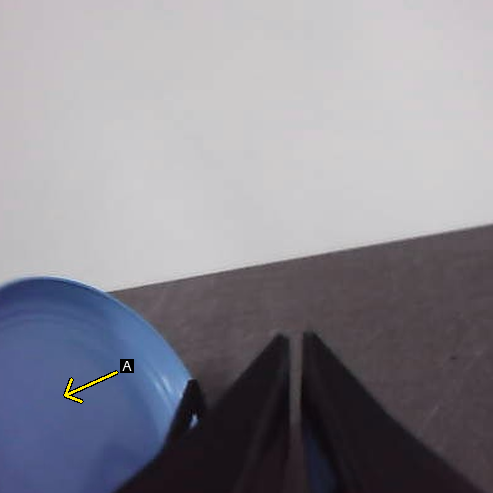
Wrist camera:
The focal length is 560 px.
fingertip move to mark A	5.5 in to the left, 6.1 in down and 7.1 in forward
